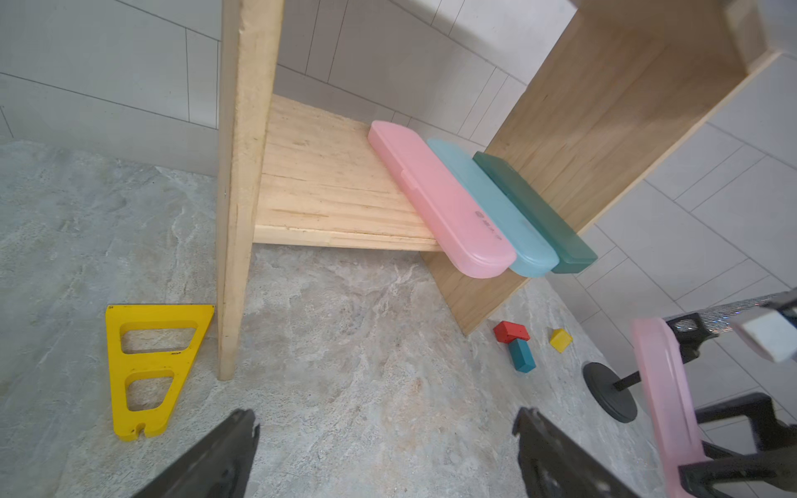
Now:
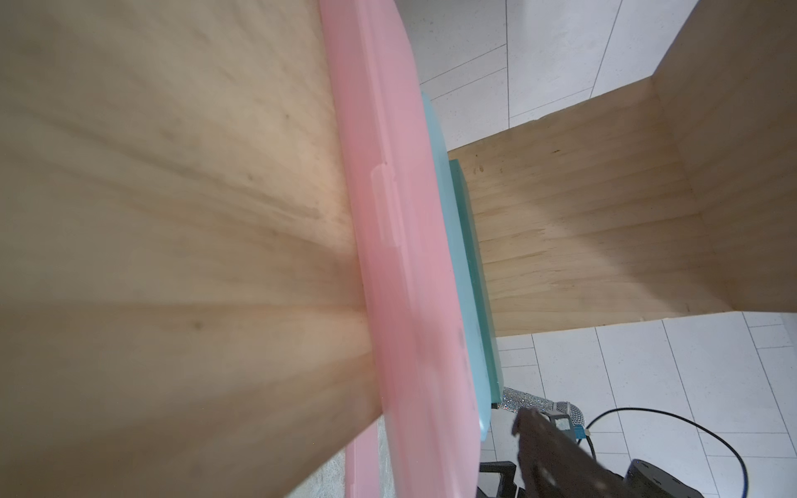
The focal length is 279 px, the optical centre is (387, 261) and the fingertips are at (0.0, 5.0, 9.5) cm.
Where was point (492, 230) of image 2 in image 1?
[534, 171]
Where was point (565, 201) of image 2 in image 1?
[569, 118]
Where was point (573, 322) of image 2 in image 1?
[624, 182]
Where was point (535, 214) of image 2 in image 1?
[555, 140]
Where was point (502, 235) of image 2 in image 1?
[542, 169]
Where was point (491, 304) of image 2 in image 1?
[560, 214]
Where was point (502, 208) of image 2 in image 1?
[532, 154]
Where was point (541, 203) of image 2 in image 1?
[554, 132]
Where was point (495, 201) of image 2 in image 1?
[526, 154]
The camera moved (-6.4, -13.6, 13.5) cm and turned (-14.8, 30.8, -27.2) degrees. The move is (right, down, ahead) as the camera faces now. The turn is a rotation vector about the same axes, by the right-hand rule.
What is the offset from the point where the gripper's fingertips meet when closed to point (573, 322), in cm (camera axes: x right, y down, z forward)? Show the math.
Match in image 1: (624, 182)
Lens distortion: small, but non-square pixels can throw off triangulation
Estimated depth ≈ 25.6 cm
Right of the camera ≈ 17.1 cm
Down from the camera ≈ 5.2 cm
Offset = (right, down, depth) − fingertips = (17.1, 5.2, 25.6) − (0.0, 5.0, 9.5) = (17.1, 0.2, 16.1) cm
Is that point where the fingertips would close? no
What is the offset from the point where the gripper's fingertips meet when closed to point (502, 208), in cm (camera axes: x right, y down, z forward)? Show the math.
Match in image 1: (532, 154)
Lens distortion: small, but non-square pixels can throw off triangulation
Estimated depth ≈ 29.4 cm
Right of the camera ≈ 12.1 cm
Down from the camera ≈ -5.2 cm
Offset = (right, down, depth) − fingertips = (12.1, -5.2, 29.4) − (0.0, 5.0, 9.5) = (12.1, -10.2, 19.9) cm
Is that point where the fingertips would close? no
